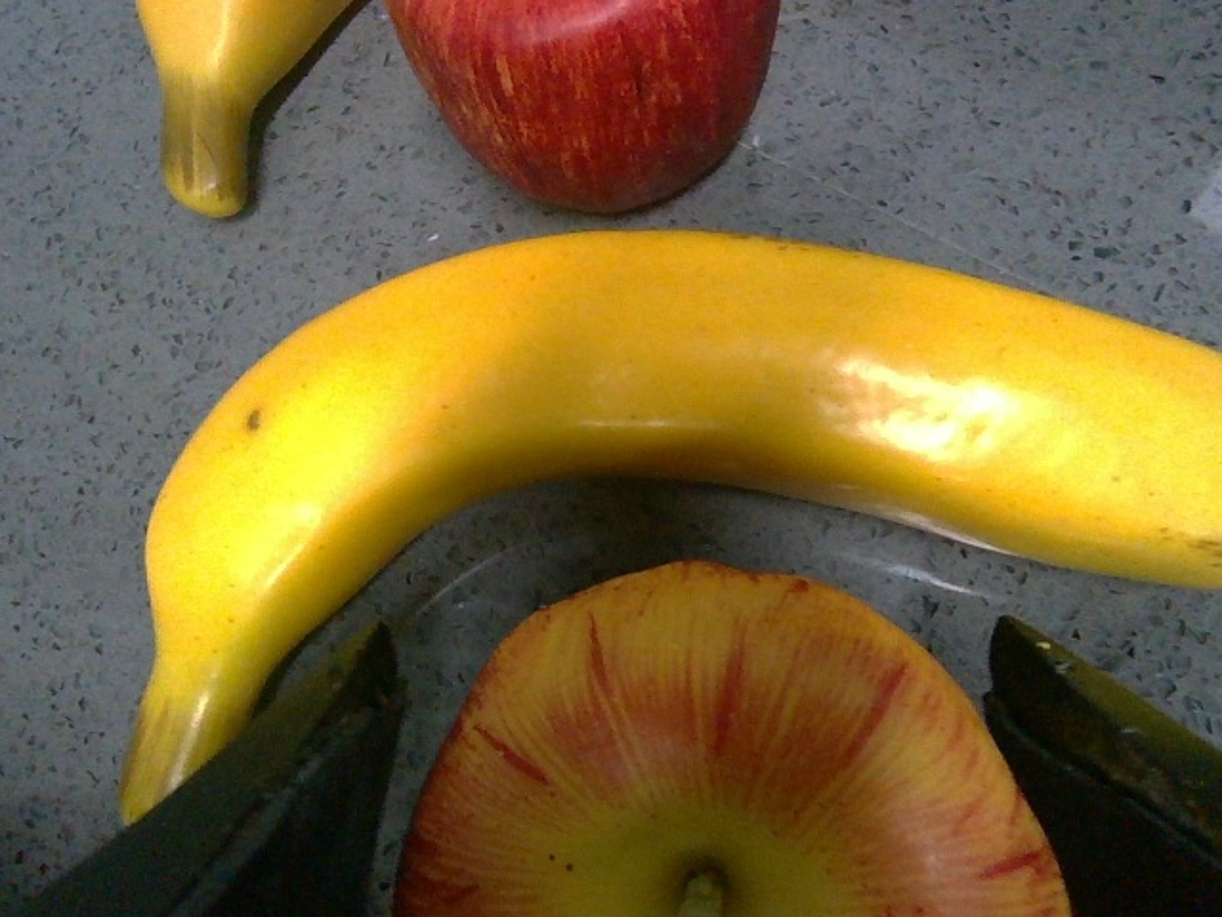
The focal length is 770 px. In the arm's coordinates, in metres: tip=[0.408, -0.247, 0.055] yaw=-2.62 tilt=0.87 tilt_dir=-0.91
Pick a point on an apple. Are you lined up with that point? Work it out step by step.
Apple: pixel (726, 767)
Spot straight below the gripper: (676, 631)
Error right in the picture ≈ 0.006 m
Error up in the picture ≈ -0.015 m
Picture right, in the arm's axes = (cos(yaw), sin(yaw)) = (cos(-2.62), sin(-2.62)) = (-0.867, -0.498)
Picture up, in the arm's axes = (-sin(yaw), cos(yaw)) = (0.498, -0.867)
Move = error right × picture right + error up × picture up = 0.006 × (-0.867, -0.498) + (-0.015) × (0.498, -0.867) = (-0.013, 0.010) m
Goal = tip + move = (0.408, -0.247) + (-0.013, 0.010) = (0.395, -0.237) m
Length of the move = √((-0.013)² + 0.010²) = 0.016 m
Lined up (within 0.02 m)? 0.016 < 0.02, so yes
